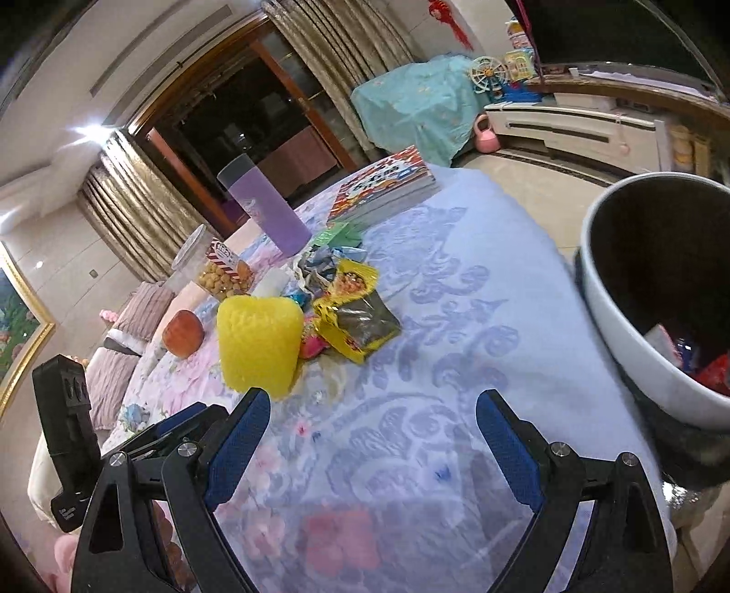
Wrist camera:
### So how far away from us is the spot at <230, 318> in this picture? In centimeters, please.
20.2

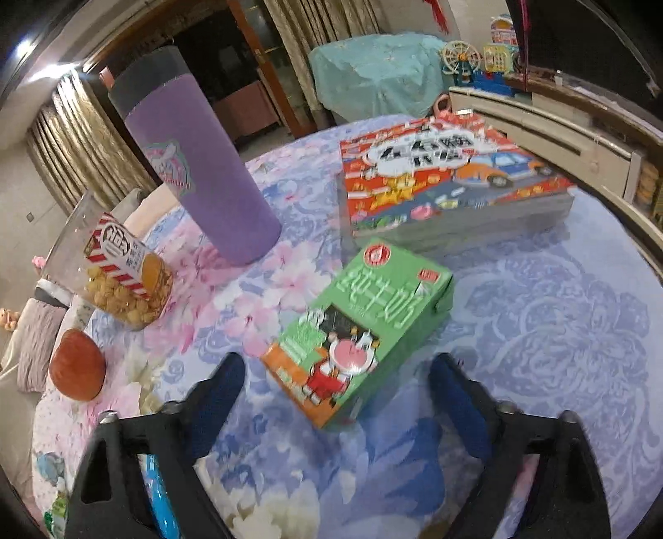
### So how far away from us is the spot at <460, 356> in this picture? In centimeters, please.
10.8

